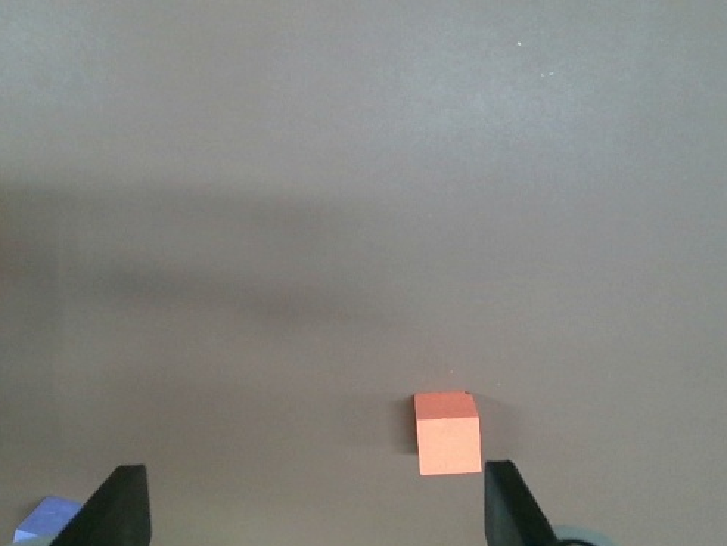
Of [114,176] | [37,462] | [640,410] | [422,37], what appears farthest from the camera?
[37,462]

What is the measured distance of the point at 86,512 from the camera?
122mm

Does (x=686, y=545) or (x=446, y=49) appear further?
(x=686, y=545)

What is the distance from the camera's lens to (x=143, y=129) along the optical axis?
1.810 feet

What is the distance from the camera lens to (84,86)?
544mm

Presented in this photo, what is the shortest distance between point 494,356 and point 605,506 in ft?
0.713

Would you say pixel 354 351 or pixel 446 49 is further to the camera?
pixel 354 351

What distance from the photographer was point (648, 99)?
1.730 feet

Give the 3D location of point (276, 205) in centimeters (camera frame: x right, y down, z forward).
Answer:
(-8.7, -6.7, 56.5)

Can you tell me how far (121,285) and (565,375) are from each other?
0.471 metres

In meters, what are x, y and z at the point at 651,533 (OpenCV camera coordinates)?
(0.318, 0.288, 0.635)

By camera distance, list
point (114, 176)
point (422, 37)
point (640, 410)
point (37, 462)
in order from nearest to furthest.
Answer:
point (422, 37), point (114, 176), point (640, 410), point (37, 462)

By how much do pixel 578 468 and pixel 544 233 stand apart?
0.860 ft

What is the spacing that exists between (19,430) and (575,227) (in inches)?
25.17

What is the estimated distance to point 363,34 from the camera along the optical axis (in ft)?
1.716

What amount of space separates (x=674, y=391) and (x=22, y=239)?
0.695 meters

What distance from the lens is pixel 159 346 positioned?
0.605 metres

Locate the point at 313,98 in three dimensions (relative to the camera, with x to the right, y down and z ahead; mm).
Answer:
(-48, -166, 539)

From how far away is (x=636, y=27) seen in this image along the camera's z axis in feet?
1.682

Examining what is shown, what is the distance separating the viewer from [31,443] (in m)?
0.639

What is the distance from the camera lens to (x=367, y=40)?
20.65 inches

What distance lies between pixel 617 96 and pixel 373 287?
292 mm

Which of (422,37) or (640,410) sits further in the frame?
(640,410)
